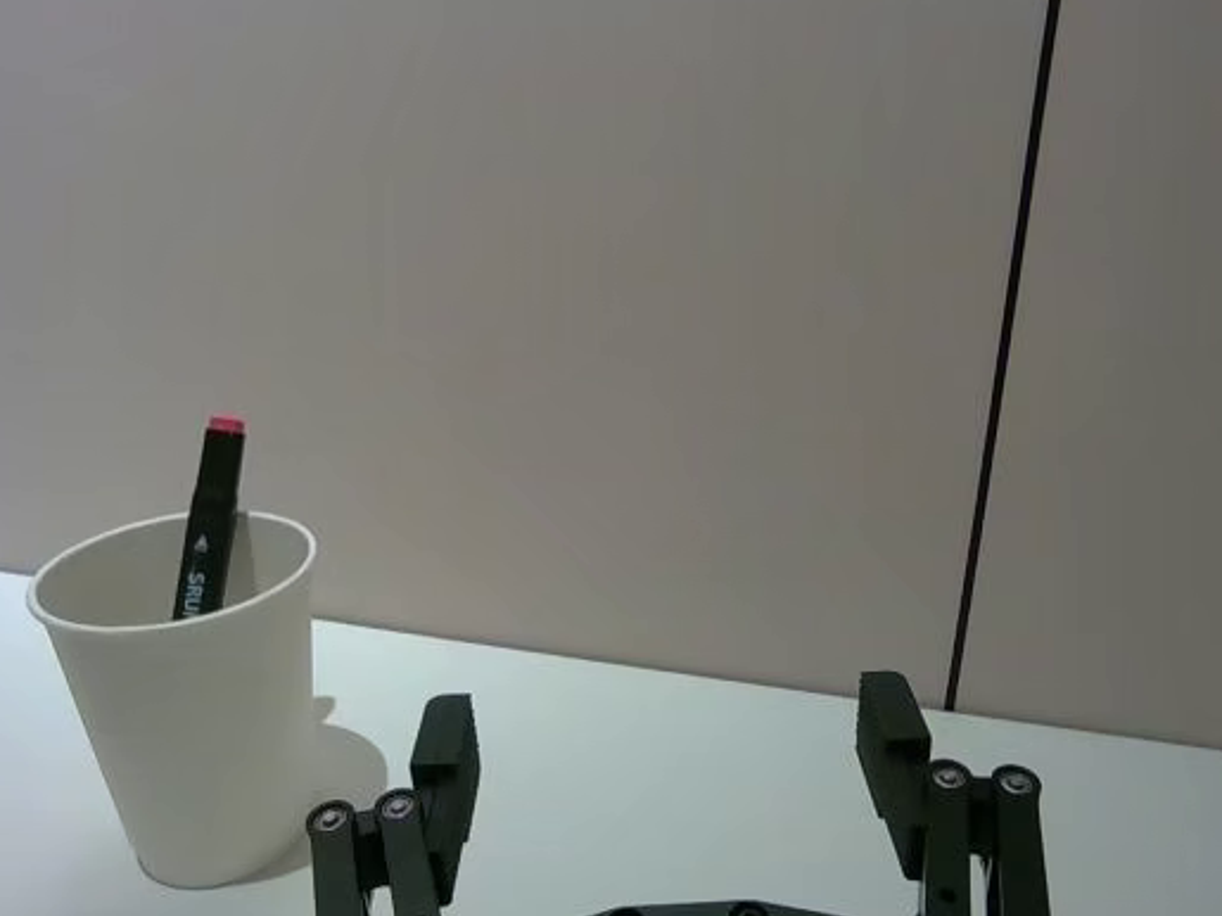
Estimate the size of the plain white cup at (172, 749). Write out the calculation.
Actual size ≈ 13.1 cm
Opposite edges: (172, 516), (172, 883)
Size in the image = 883 − 516 = 367 px
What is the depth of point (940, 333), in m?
0.370
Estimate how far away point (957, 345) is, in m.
0.370
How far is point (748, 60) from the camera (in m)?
0.350
